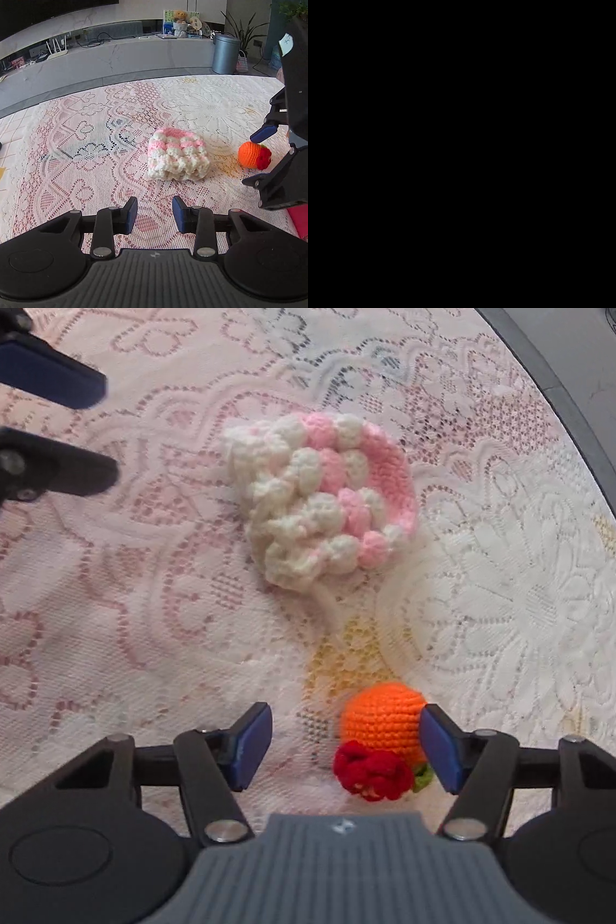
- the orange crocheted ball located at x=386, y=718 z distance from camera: 0.14 m
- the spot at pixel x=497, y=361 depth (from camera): 0.28 m
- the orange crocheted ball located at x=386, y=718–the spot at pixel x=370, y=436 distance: 0.13 m
